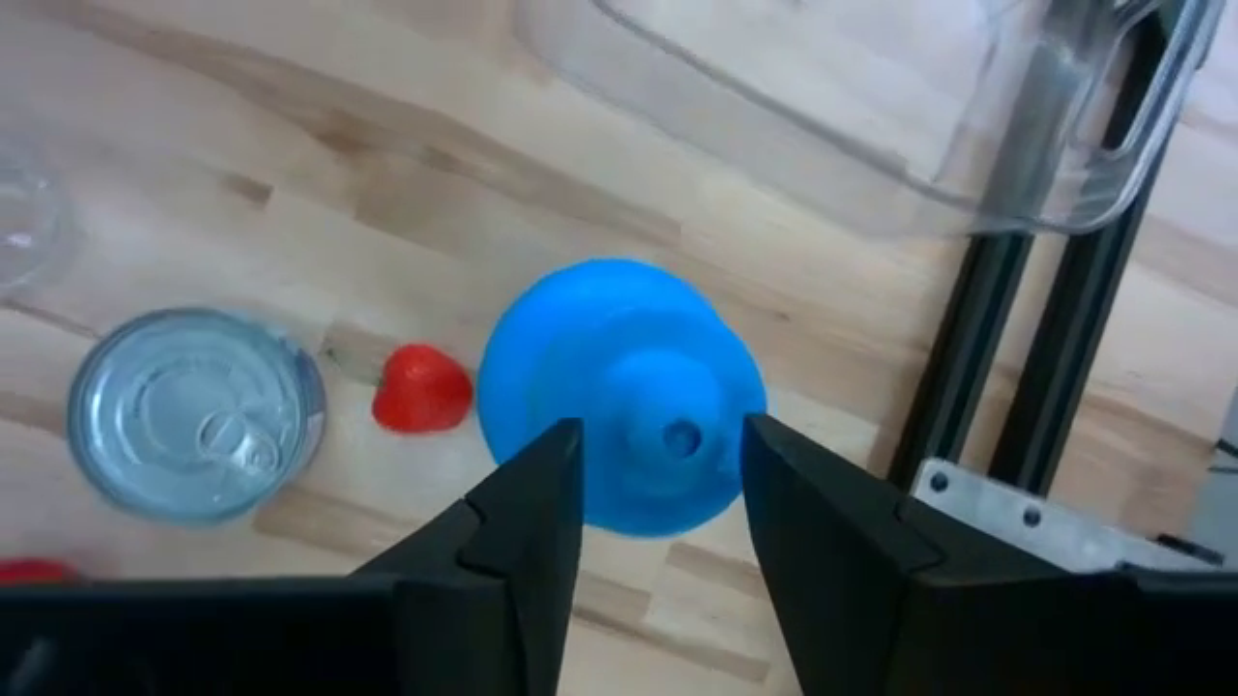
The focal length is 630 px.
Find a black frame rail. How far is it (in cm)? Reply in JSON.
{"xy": [970, 345], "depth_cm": 31.2}
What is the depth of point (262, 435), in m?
0.247
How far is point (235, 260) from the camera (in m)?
0.274
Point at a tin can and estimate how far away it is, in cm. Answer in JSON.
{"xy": [194, 410], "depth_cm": 24.4}
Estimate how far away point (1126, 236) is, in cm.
32.3
